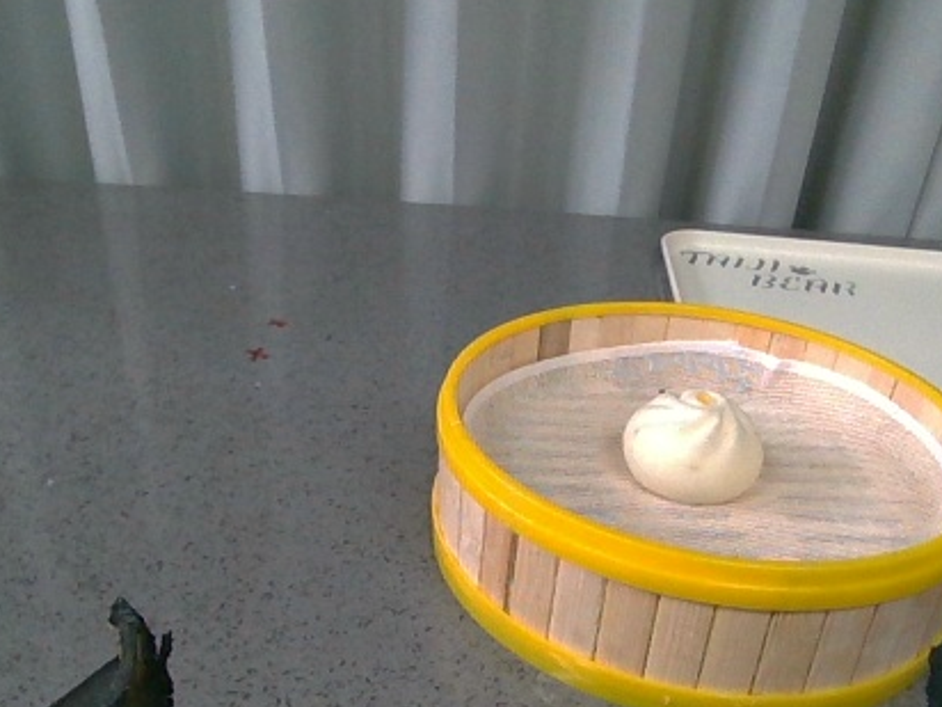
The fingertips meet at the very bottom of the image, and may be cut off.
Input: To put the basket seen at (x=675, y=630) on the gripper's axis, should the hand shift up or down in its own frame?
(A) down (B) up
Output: (A)
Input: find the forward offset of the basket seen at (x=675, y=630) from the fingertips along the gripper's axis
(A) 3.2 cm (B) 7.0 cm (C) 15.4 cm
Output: (C)
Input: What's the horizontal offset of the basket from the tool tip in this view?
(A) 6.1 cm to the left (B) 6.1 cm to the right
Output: (B)
